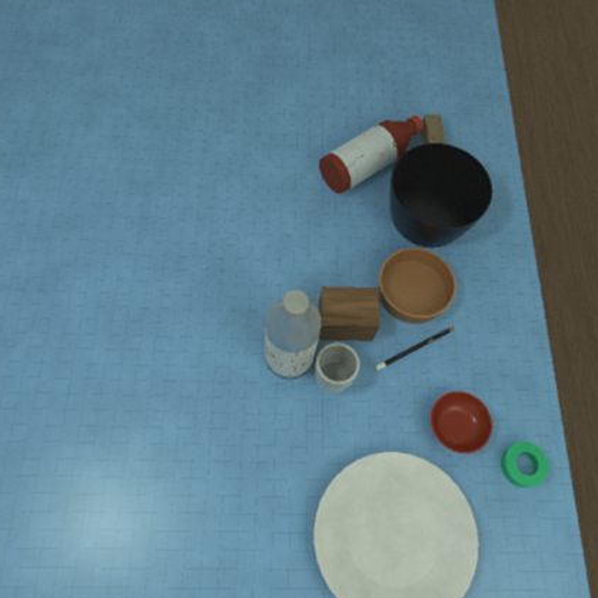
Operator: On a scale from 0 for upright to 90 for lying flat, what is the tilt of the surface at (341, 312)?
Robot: Approximately 90 deg.
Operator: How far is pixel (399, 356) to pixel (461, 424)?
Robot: Approximately 128 mm.
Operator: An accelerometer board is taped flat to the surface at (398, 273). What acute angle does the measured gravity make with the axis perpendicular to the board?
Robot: Approximately 1 deg.
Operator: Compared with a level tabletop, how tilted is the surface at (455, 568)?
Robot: Approximately 26 deg.
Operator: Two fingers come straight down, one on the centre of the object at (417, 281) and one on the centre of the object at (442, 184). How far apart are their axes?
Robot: Approximately 145 mm.
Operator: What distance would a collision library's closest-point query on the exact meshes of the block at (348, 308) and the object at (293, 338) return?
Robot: Approximately 16 mm.
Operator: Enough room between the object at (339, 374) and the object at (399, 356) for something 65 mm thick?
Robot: Nope.
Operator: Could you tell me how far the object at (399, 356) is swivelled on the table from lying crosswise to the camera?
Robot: Approximately 29 deg.
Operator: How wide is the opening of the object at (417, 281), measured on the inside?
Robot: Approximately 110 mm.
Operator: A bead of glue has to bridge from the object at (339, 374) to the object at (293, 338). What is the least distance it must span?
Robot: Approximately 6 mm.
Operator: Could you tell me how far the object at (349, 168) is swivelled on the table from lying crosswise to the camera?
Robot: Approximately 37 deg.
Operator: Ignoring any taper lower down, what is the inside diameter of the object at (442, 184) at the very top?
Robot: Approximately 153 mm.
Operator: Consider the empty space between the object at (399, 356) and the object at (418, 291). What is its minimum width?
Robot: Approximately 22 mm.
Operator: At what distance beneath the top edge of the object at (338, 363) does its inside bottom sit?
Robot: Approximately 61 mm.
